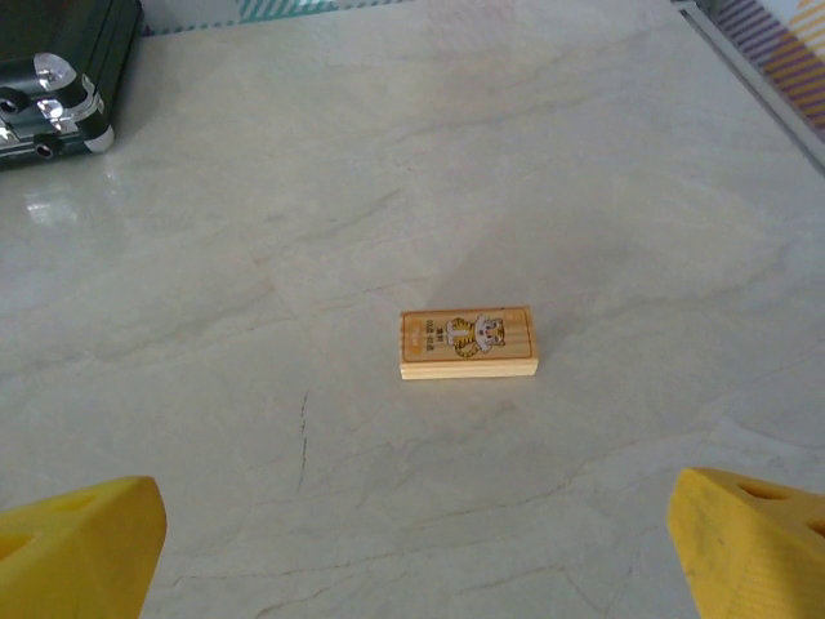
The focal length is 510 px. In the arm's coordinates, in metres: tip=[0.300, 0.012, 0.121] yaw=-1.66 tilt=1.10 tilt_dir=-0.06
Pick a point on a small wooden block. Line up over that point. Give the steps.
Small wooden block: pixel (485, 342)
Where the gripper would land: (436, 591)
Offset right in the image ≈ 0.026 m
Offset up in the image ≈ 0.096 m
Image right, in the arm's axes = (cos(yaw), sin(yaw)) = (cos(-1.66), sin(-1.66)) = (-0.089, -0.996)
Image up, in the arm's axes = (-sin(yaw), cos(yaw)) = (0.996, -0.089)
Move = offset right × image right + offset up × image up = 0.026 × (-0.089, -0.996) + 0.096 × (0.996, -0.089) = (0.093, -0.034) m
Target = tip + move = (0.300, 0.012) + (0.093, -0.034) = (0.393, -0.022) m
Distance to move = √(0.093² + (-0.034)²) = 0.099 m
Lined up before the move (within 0.02 m)? 0.099 ≥ 0.02, so no
